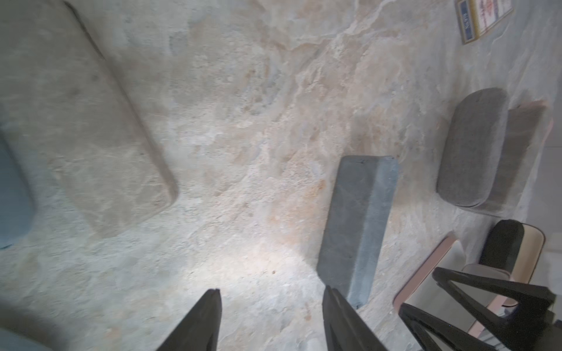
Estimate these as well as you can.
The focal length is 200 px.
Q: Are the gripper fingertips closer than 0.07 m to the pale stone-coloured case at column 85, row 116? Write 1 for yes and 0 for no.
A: 0
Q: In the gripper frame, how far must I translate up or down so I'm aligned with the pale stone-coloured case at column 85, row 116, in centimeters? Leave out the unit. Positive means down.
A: -6.4
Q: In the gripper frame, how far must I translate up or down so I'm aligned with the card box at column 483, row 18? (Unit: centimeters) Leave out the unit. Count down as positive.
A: -15.4
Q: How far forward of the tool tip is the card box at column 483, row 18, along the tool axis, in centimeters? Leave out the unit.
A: 27.4
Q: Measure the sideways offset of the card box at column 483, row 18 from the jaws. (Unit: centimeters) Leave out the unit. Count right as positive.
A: 28.7
